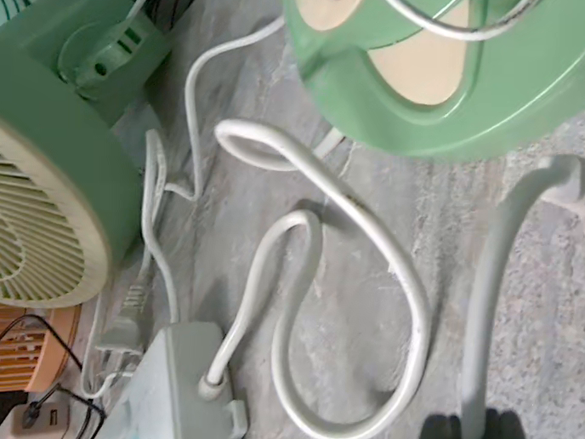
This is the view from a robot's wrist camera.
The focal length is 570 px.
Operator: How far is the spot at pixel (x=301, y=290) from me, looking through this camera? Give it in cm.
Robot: approximately 26.8 cm
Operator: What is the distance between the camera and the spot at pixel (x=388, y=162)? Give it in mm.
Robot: approximately 245 mm
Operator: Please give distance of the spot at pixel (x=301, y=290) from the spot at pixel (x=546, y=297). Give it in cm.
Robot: approximately 12.2 cm
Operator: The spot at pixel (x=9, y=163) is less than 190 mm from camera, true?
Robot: no
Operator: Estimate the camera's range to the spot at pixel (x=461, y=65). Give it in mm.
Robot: approximately 180 mm
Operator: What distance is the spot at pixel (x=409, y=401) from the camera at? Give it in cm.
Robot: approximately 22.0 cm
